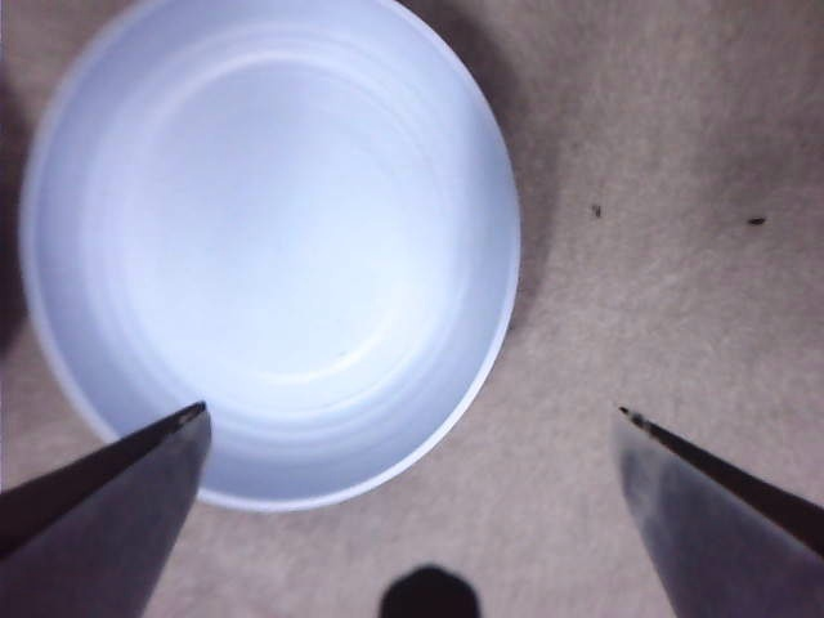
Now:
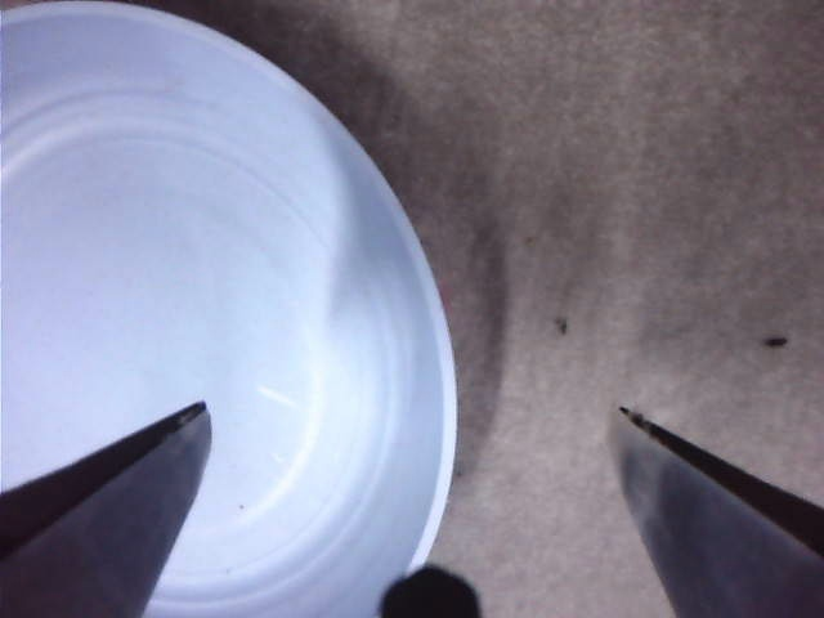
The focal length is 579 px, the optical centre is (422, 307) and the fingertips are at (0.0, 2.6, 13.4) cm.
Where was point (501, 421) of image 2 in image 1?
[546, 286]
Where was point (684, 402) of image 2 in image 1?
[686, 268]
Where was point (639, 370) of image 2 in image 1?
[654, 244]
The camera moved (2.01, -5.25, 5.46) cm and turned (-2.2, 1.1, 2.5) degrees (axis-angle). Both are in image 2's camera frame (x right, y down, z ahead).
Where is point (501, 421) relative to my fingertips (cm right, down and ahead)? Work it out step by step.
In image 1: (546, 286)
Lens distortion: small
Corrected for the turn = (546, 286) rotated by (2.2, -1.1, -2.5) degrees = (533, 259)
Parallax in y = 259 - 421 = -162 px
Pixels from centre = 259 - 307 = -48 px
Depth = (focal length * move down - pixels from centre * move ahead) / parallax = (579 * (-5.25) - (-48) * 5.46) / (-162) = (-3039.75 - (-262.08)) / (-162) = -2777.67 / (-162) = 17.1 cm
Right of the camera = (x - centre x) * depth / focal length = (501 - 422) * 17.1 / 579 = 2.3 cm
Down from the camera = (y - centre y) * depth / focal length = (421 - 307) * 17.1 / 579 = 3.4 cm
Offset = (right, down, depth) - fingertips = (2.3, 3.4, 17.1) - (0.0, 2.6, 13.4) = (2.3, 0.8, 3.7) cm
Between the fingers? no
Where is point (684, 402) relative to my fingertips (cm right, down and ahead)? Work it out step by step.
In image 1: (686, 268)
Lens distortion: small
Corrected for the turn = (686, 268) rotated by (2.2, -1.1, -2.5) degrees = (671, 235)
Parallax in y = 235 - 402 = -167 px
Pixels from centre = 235 - 307 = -72 px
Depth = (focal length * move down - pixels from centre * move ahead) / parallax = (579 * (-5.25) - (-72) * 5.46) / (-167) = (-3039.75 - (-393.12)) / (-167) = -2646.63 / (-167) = 15.8 cm
Right of the camera = (x - centre x) * depth / focal length = (684 - 422) * 15.8 / 579 = 7.1 cm
Down from the camera = (y - centre y) * depth / focal length = (402 - 307) * 15.8 / 579 = 2.6 cm
Offset = (right, down, depth) - fingertips = (7.1, 2.6, 15.8) - (0.0, 2.6, 13.4) = (7.1, 0.0, 2.4) cm
Between the fingers? no
